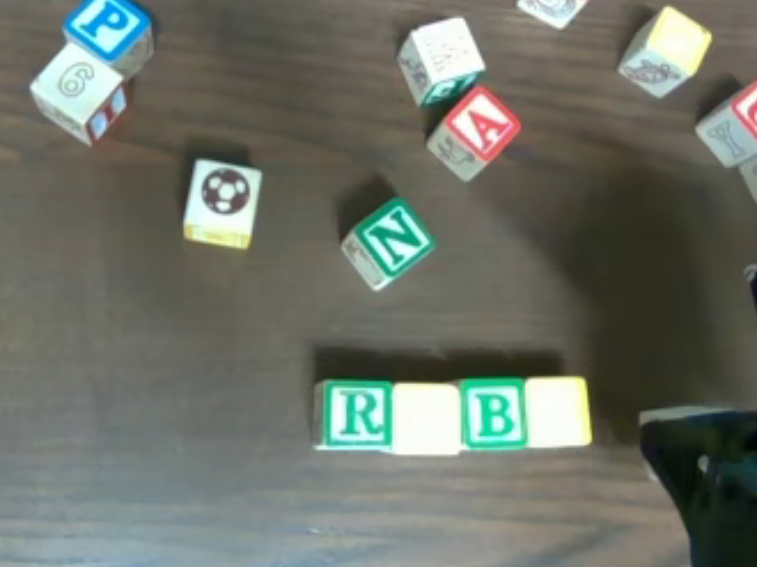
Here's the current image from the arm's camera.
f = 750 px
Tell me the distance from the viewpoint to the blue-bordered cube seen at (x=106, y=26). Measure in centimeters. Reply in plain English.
The z-distance from the camera to the blue-bordered cube seen at (x=106, y=26) is 33.9 cm.

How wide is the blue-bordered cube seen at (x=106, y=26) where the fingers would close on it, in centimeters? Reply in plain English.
In reality, the blue-bordered cube seen at (x=106, y=26) is 3.6 cm wide.

